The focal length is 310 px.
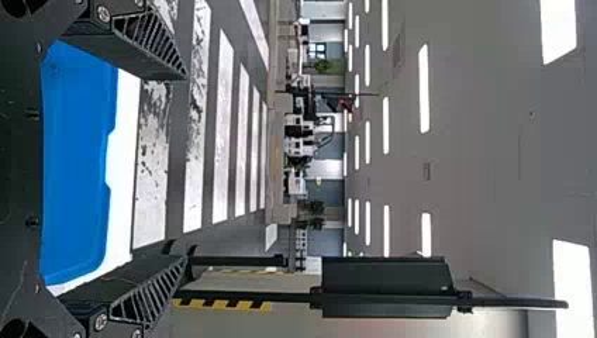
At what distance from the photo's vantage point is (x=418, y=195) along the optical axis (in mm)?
4711

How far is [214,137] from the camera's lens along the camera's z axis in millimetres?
3366

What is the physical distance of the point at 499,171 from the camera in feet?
8.681

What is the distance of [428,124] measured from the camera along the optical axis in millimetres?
4367

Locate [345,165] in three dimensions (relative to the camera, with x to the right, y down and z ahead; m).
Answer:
(1.978, -0.101, 12.898)

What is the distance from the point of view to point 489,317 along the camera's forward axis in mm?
2262

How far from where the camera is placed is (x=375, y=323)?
230.9cm

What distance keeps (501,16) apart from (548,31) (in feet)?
2.285

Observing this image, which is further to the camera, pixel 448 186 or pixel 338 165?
pixel 338 165

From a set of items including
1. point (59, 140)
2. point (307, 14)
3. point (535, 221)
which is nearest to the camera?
point (59, 140)

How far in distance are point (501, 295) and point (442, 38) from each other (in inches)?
121.96

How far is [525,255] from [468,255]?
3.039 ft

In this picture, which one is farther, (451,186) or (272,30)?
(272,30)

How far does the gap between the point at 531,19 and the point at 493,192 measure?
1425 millimetres

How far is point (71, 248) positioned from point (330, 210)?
1271.8cm

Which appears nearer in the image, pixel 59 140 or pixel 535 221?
pixel 59 140

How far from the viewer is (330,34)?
12.156 m

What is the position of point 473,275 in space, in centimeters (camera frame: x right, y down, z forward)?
(175.8, 108.2, 303.6)

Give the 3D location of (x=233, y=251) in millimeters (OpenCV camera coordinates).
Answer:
(-903, 1149, 4179)

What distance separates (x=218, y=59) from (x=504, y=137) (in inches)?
116.96

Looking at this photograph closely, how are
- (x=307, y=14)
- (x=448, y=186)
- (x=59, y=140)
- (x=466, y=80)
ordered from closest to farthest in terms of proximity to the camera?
(x=59, y=140) < (x=466, y=80) < (x=448, y=186) < (x=307, y=14)

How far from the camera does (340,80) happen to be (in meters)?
12.719

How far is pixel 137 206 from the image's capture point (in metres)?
1.924
